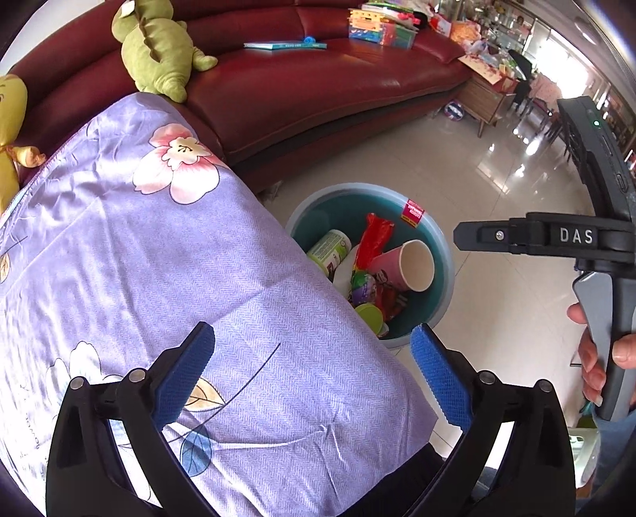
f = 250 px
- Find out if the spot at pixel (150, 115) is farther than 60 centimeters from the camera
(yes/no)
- no
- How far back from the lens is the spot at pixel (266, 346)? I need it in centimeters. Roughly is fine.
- 17 centimeters
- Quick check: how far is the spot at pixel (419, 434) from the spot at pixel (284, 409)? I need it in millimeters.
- 115 millimeters
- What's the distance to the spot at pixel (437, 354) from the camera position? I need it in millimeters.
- 83 millimeters
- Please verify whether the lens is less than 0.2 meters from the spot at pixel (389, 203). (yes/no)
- no
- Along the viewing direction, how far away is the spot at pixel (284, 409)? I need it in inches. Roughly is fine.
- 6 inches
